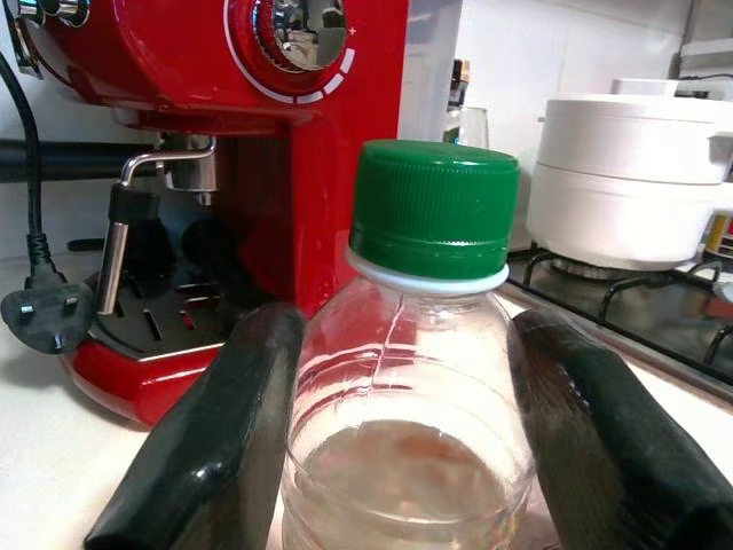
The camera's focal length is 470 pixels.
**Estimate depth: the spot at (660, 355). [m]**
0.382 m

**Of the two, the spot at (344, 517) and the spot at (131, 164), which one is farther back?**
The spot at (131, 164)

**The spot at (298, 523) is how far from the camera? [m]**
0.113 m

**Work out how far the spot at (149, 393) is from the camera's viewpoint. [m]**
0.257 m

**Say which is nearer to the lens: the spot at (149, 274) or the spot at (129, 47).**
The spot at (129, 47)

